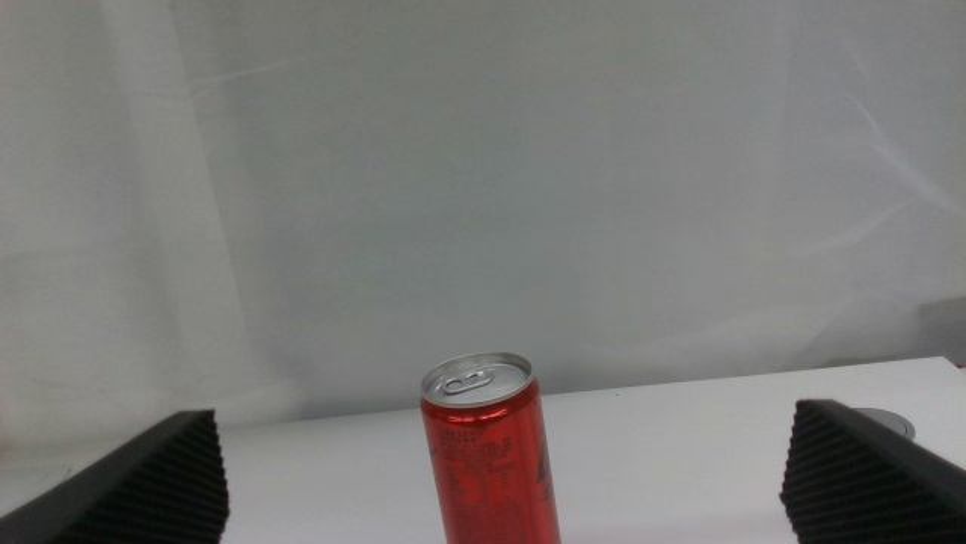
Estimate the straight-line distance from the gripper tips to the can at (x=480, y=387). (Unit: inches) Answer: 7.4 inches
